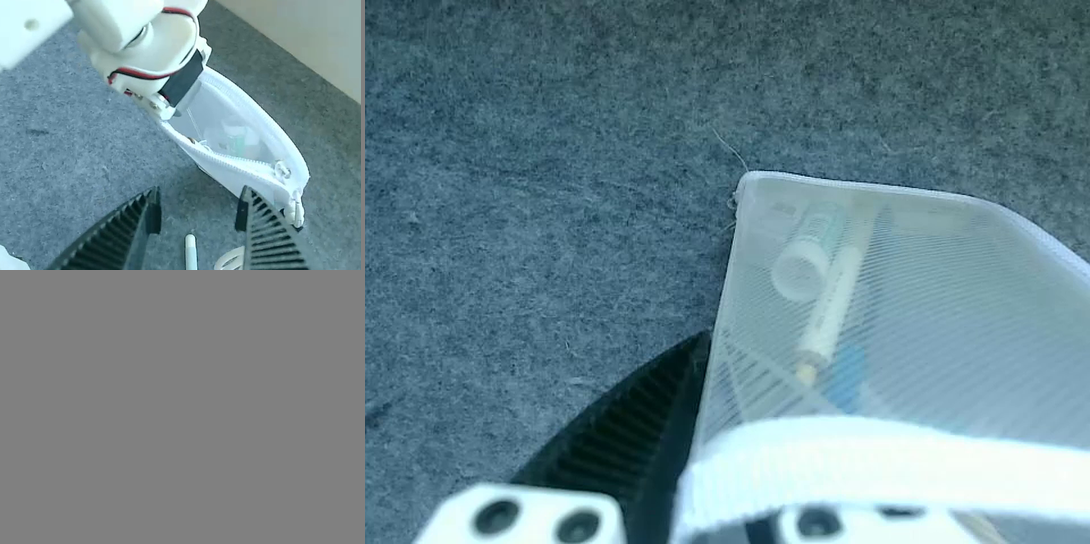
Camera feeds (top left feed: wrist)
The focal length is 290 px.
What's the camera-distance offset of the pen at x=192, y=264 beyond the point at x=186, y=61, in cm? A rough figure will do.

16 cm

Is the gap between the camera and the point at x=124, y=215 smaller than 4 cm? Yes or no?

no

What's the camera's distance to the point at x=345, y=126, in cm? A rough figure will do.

43 cm

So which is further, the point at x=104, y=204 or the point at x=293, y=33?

the point at x=293, y=33

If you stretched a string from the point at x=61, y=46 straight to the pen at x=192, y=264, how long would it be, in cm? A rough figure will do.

40 cm

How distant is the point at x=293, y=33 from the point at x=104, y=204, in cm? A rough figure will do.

41 cm

